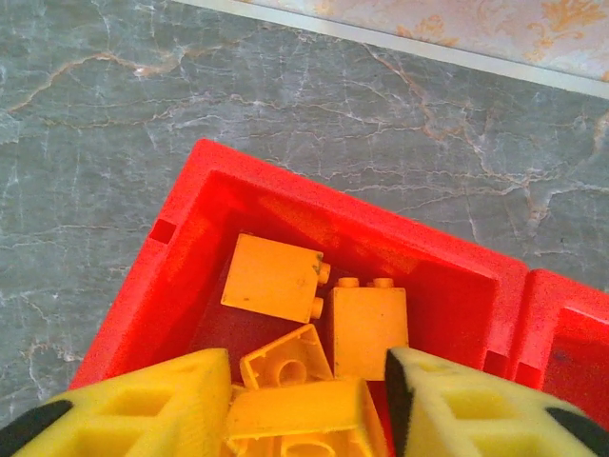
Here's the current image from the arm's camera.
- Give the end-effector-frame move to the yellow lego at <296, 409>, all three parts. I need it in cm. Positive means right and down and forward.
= (-0.2, 1.3, -0.2)
